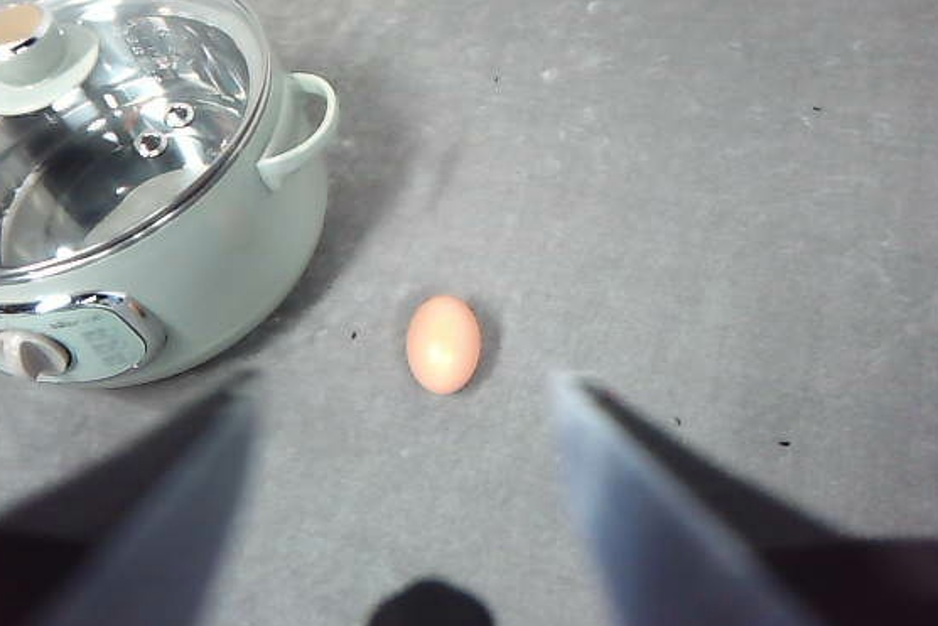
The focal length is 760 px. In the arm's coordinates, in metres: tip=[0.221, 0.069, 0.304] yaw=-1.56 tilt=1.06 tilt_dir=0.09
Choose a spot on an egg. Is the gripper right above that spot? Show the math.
Egg: at (446, 341)
Going straight down, the gripper lands: below the picture
Error right in the picture ≈ -0.021 m
Error up in the picture ≈ 0.165 m
Picture right, in the arm's axes = (cos(yaw), sin(yaw)) = (cos(-1.56), sin(-1.56)) = (0.011, -1.000)
Picture up, in the arm's axes = (-sin(yaw), cos(yaw)) = (1.000, 0.011)
Move = error right × picture right + error up × picture up = -0.021 × (0.011, -1.000) + 0.165 × (1.000, 0.011) = (0.165, 0.023) m
New position = tip + move = (0.221, 0.069) + (0.165, 0.023) = (0.386, 0.092) m
Length of the move = √(0.165² + 0.023²) = 0.167 m
Lined up (within 0.02 m)? 0.167 ≥ 0.02, so no
